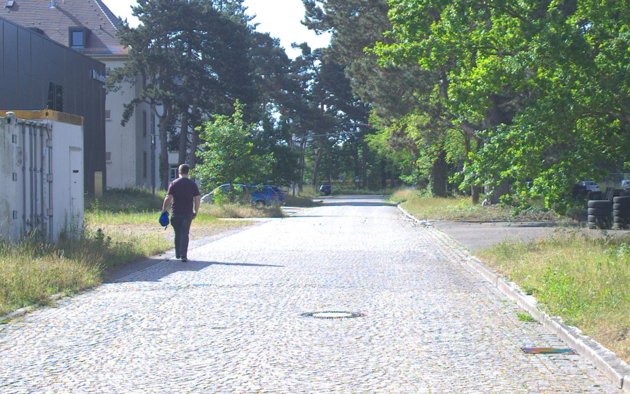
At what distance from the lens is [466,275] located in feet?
71.2

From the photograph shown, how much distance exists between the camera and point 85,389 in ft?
31.7

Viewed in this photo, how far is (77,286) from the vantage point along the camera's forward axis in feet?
58.4

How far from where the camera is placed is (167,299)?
16644 mm

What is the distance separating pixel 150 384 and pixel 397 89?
3545cm

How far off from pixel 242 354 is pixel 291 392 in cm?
236

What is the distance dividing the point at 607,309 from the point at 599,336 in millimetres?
1315

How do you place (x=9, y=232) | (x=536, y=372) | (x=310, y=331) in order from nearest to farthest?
1. (x=536, y=372)
2. (x=310, y=331)
3. (x=9, y=232)

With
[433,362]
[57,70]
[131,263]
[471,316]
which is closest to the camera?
[433,362]

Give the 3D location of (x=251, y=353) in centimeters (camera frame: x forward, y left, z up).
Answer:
(1167, 58, -140)

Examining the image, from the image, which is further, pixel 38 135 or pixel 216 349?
pixel 38 135

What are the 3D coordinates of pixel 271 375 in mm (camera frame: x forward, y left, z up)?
(10226, 345, -1405)

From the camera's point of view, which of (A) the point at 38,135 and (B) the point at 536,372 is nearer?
(B) the point at 536,372

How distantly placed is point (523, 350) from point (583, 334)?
74cm

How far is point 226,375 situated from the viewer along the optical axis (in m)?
10.3

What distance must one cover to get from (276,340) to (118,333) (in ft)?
6.02

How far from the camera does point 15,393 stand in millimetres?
9477

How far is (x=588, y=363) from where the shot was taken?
11195 millimetres

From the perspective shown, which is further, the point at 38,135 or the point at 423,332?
the point at 38,135

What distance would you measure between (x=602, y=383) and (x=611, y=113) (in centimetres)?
1630

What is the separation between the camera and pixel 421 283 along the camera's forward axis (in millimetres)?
19594

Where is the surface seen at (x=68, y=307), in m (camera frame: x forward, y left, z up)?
(15.80, 3.02, -1.34)

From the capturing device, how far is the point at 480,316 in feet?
49.0
